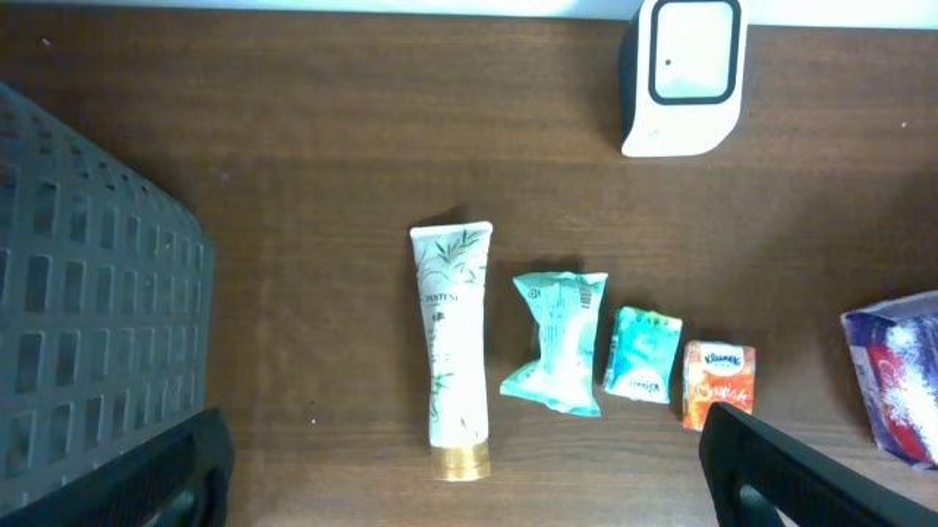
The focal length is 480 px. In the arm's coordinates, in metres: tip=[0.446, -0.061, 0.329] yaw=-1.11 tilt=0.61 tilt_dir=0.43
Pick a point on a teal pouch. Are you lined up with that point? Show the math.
Teal pouch: at (551, 381)
Spot straight below the gripper: (460, 359)
Gap right in the picture: about 0.074 m
Gap up in the picture: about -0.015 m
Picture right, in the arm's axes = (cos(yaw), sin(yaw)) = (cos(-1.11), sin(-1.11)) = (0.445, -0.896)
Picture up, in the arm's axes = (-sin(yaw), cos(yaw)) = (0.896, 0.445)
Move = gap right * picture right + gap up * picture up = 0.074 * (0.445, -0.896) + (-0.015) * (0.896, 0.445) = (0.019, -0.073) m
Target = tip + move = (0.446, -0.061) + (0.019, -0.073) = (0.465, -0.134) m
Length of the move = sqrt(0.019^2 + (-0.073)^2) = 0.075 m
Lined up (within 0.02 m)? 0.075 >= 0.02, so no
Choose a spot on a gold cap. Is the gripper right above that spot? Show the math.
Gold cap: at (460, 463)
Spot straight below the gripper: (460, 359)
Gap right in the picture: about 0.002 m
Gap up in the picture: about -0.081 m
Picture right, in the arm's axes = (cos(yaw), sin(yaw)) = (cos(-1.11), sin(-1.11)) = (0.445, -0.896)
Picture up, in the arm's axes = (-sin(yaw), cos(yaw)) = (0.896, 0.445)
Move = gap right * picture right + gap up * picture up = 0.002 * (0.445, -0.896) + (-0.081) * (0.896, 0.445) = (-0.072, -0.038) m
Target = tip + move = (0.446, -0.061) + (-0.072, -0.038) = (0.374, -0.099) m
Length of the move = sqrt((-0.072)^2 + (-0.038)^2) = 0.081 m
Lined up (within 0.02 m)? 0.081 >= 0.02, so no
